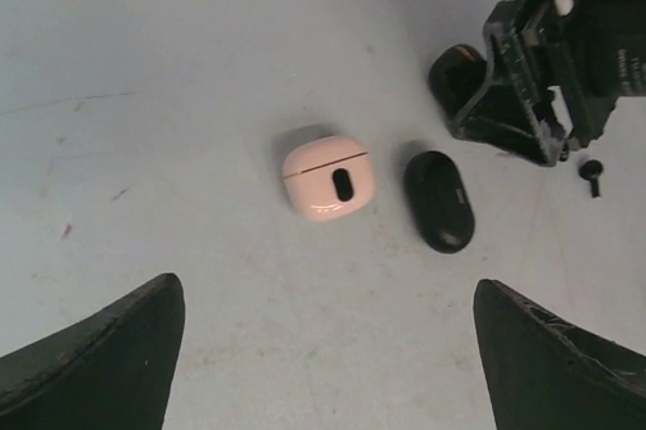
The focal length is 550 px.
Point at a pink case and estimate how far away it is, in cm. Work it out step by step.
Location: (334, 153)
Endpoints: (287, 192), (370, 164)
Size in pixels = sqrt((370 - 287)**2 + (192 - 164)**2) = 88 px
Real size ~ 5.1 cm
Depth = focal length * real size / size in pixels = 550 * 5.1 / 88 = 31.9 cm
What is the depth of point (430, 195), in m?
0.341
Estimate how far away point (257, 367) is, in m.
0.302
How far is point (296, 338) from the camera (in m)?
0.314
